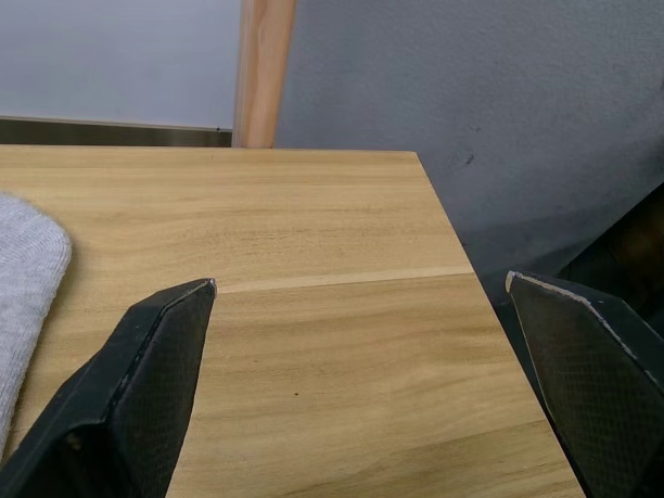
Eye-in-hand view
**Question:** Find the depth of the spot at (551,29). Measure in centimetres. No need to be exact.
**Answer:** Close to 53 cm.

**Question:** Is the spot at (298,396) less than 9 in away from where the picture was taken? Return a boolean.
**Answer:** True

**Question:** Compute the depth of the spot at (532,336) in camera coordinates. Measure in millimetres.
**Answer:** 97 mm, roughly.

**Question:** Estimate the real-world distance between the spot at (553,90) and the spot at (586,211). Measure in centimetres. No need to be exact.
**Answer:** Roughly 38 cm.

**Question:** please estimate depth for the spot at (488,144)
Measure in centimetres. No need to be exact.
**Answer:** 68 cm or so.

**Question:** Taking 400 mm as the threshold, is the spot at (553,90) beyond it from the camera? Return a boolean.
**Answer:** True

